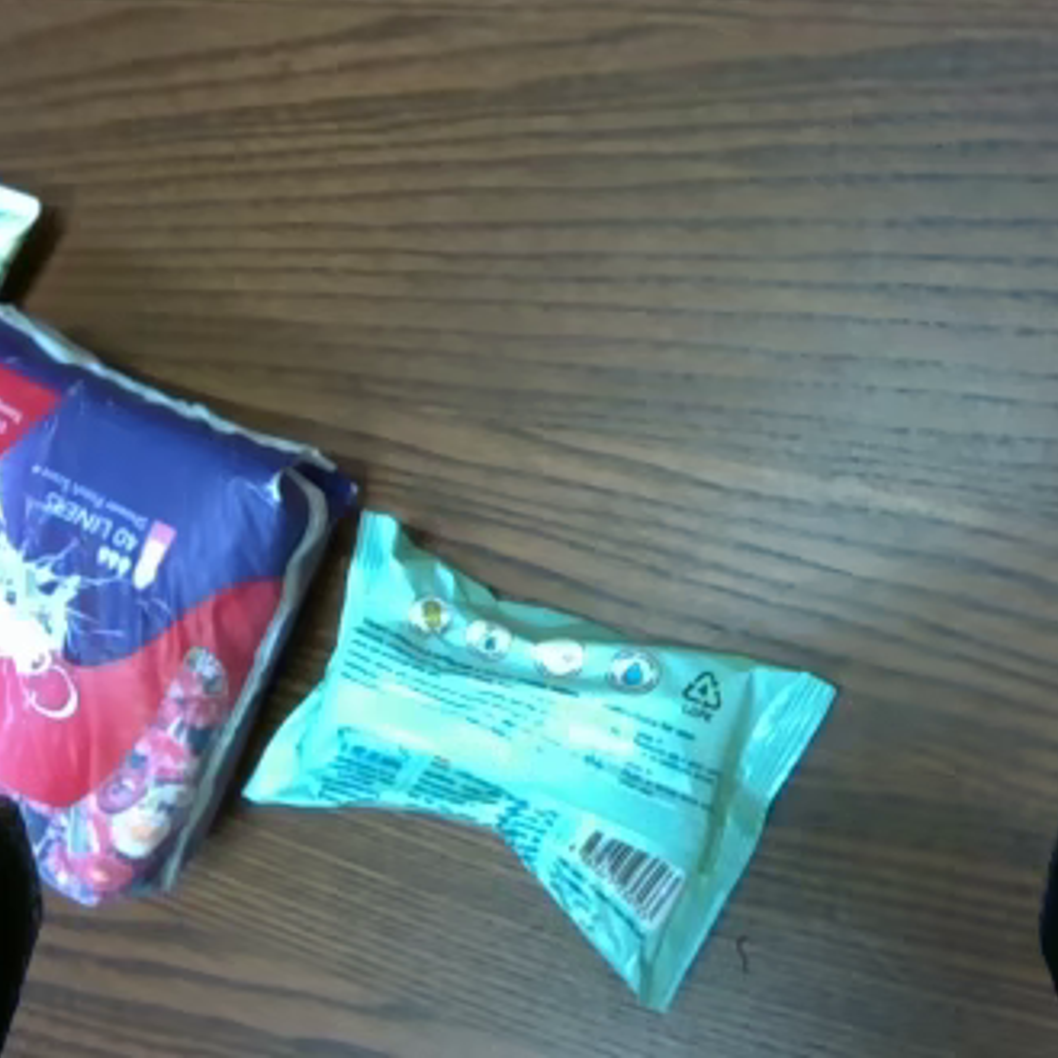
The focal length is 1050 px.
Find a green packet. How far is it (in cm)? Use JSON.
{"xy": [532, 725], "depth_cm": 25.3}
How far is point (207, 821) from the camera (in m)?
0.285
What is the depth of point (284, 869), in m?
0.301
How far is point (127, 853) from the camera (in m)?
0.258
